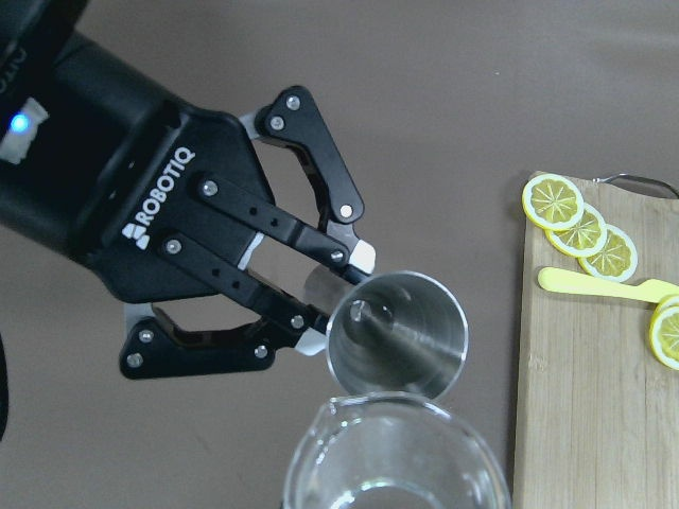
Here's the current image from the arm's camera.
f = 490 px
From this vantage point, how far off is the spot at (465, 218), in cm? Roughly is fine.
Roughly 48 cm.
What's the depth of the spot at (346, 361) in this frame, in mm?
It's roughly 187 mm from the lens.
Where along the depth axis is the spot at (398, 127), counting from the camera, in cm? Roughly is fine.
50 cm, roughly.
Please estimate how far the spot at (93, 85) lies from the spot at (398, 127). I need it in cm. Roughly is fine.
The distance is about 36 cm.
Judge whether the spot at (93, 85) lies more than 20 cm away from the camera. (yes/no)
No
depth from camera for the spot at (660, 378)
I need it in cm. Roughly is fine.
Roughly 44 cm from the viewpoint.
